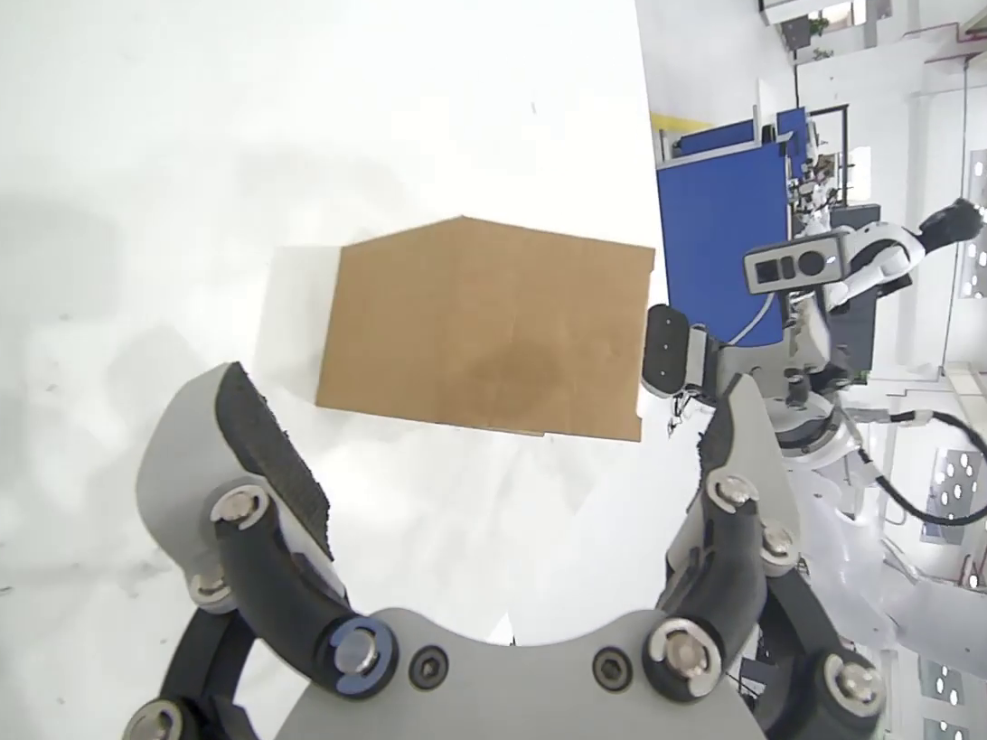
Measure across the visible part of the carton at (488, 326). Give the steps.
Actual size ≈ 7.7 cm
Endpoints: (476, 427), (501, 225)
Size in pixels = √((501 − 476)² + (427 − 225)²) = 204 px
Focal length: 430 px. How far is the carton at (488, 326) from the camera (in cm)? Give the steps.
Distance = focal length × actual size ÷ size in pixels = 430 × 7.7 ÷ 204 = 16.2 cm
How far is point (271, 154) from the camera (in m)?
0.180
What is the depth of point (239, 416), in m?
0.082
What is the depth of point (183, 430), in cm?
7.5
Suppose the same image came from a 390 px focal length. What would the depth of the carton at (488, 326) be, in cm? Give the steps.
Distance = focal length × actual size ÷ size in pixels = 390 × 7.7 ÷ 204 = 14.7 cm
